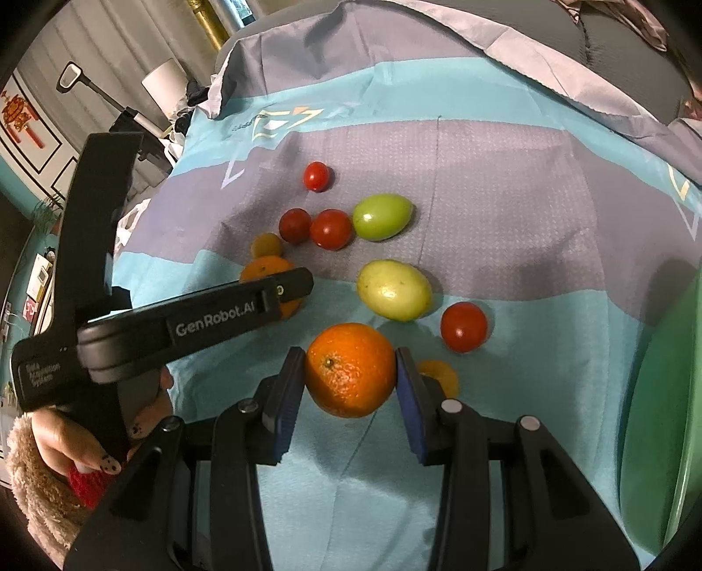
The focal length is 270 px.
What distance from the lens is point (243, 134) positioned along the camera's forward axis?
1.197 feet

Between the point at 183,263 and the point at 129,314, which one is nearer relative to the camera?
the point at 129,314

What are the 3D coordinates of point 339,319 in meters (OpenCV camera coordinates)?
(-0.009, 0.022, 0.178)

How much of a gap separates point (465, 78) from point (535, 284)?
0.339 metres

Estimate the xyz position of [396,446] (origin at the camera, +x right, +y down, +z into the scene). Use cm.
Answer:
(2.2, 8.0, 11.7)

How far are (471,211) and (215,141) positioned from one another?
43.5 centimetres

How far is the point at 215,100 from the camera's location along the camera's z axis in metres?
0.396

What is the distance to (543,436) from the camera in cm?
5.5

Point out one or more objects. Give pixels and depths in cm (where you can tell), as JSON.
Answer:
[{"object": "visible stem dimple", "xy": [329, 363], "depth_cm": 10.1}, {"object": "green plate", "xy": [658, 417]}, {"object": "nearby red tomato", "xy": [464, 326], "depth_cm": 13.1}]

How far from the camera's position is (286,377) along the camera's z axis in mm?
92

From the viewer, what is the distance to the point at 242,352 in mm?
183

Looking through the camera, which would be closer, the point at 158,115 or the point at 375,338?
the point at 375,338

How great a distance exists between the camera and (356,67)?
0.355 metres

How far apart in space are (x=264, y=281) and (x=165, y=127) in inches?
56.62

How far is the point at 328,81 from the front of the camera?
0.387 metres

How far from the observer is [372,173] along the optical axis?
0.758ft

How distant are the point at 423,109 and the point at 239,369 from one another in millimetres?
331

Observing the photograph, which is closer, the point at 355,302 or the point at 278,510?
the point at 278,510
